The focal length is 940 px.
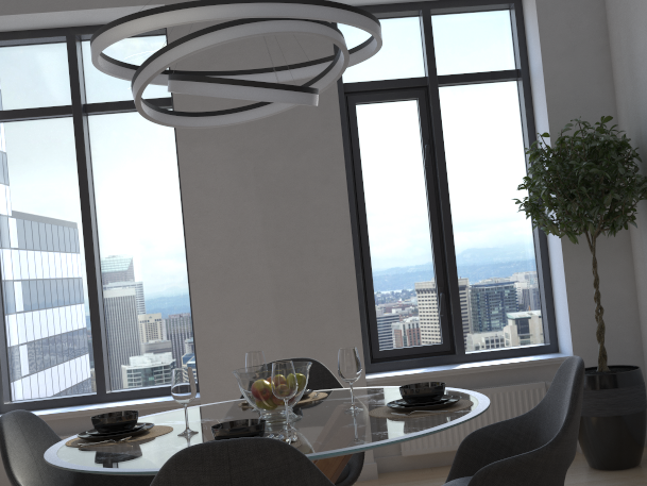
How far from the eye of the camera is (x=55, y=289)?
20.4 feet

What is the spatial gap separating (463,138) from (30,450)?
379 centimetres

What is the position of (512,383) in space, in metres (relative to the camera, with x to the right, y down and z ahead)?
(1.20, 0.89, 5.92)

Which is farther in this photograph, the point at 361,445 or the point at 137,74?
the point at 137,74

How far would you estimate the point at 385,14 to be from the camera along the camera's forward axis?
6227mm

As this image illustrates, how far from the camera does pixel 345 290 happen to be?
5776 mm

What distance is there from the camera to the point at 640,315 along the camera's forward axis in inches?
227

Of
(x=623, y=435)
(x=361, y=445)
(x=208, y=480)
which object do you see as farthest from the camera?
(x=623, y=435)

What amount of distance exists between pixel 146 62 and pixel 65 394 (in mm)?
3643

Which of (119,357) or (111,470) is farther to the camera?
(119,357)

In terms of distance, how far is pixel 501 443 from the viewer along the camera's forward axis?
3.43 m

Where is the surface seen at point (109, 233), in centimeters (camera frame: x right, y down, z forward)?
(-138, -6, 624)

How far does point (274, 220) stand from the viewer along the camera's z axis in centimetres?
579

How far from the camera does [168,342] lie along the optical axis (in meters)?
6.22

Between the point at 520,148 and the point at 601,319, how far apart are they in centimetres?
146

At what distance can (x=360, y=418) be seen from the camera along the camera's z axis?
3128 mm

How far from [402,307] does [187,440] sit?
332 centimetres

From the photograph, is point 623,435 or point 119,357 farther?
point 119,357

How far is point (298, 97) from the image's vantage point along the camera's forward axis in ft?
10.4

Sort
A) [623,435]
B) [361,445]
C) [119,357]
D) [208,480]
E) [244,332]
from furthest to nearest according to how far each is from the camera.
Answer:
[119,357], [244,332], [623,435], [361,445], [208,480]

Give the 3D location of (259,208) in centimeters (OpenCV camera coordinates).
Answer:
(-39, -21, 579)

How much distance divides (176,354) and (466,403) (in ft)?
11.0

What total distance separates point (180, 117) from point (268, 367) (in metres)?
0.98
